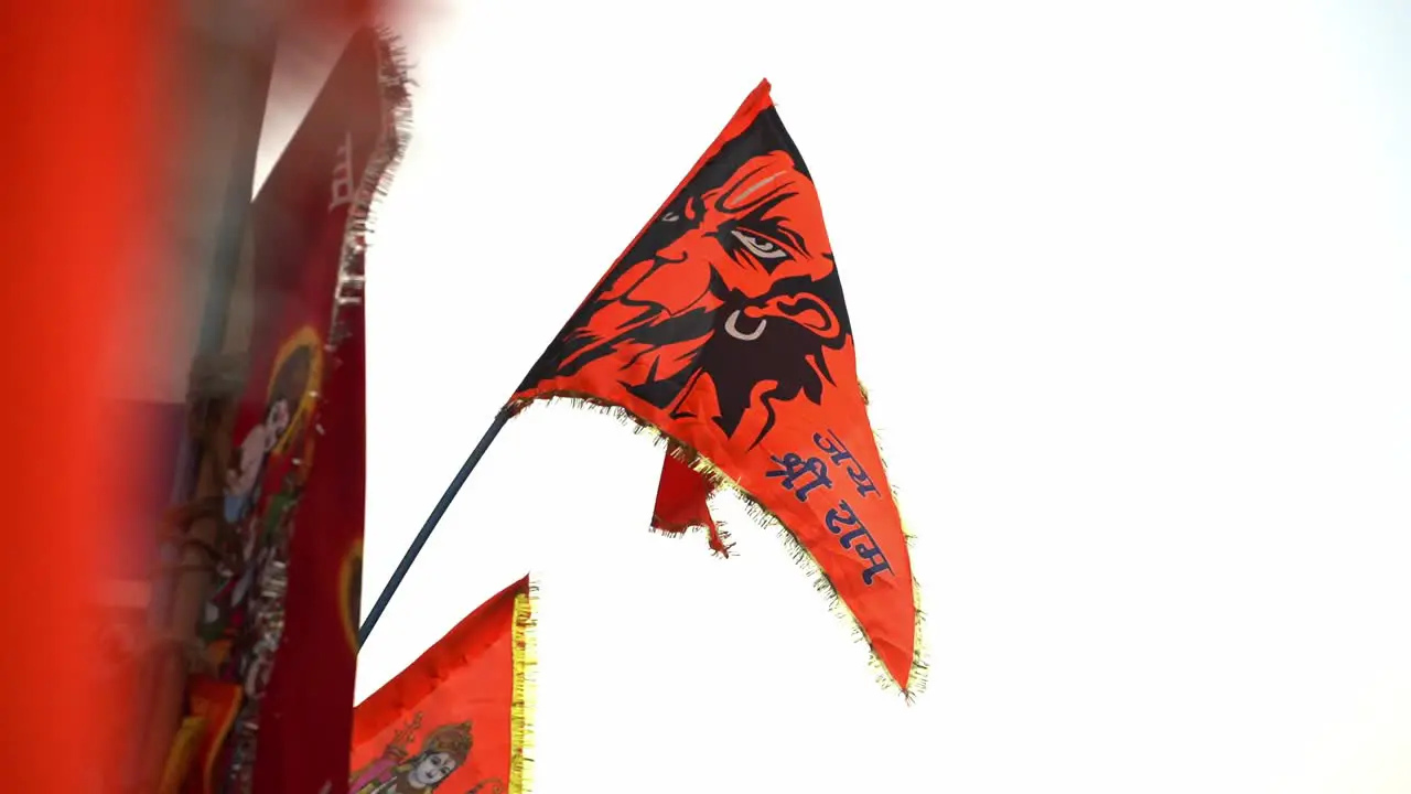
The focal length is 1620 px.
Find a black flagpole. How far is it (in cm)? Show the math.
Location: (431, 524)
Opposite edges: (357, 643), (507, 406)
Apparent span = sqrt((507 - 357)**2 + (643 - 406)**2) = 280 px
Physical span ~ 37.4 cm
Distance = focal length * physical span / apparent span = 1620 * 37.4 / 280 = 216.4 cm
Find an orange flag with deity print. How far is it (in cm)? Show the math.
Location: (751, 371)
Opposite edges: (670, 196), (907, 693)
Apparent span = sqrt((907 - 670)**2 + (693 - 196)**2) = 551 px
Physical span ~ 78.3 cm
Distance = focal length * physical span / apparent span = 1620 * 78.3 / 551 = 230.2 cm
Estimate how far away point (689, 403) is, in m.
2.262
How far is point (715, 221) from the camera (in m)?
2.454
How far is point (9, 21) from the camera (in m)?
1.010
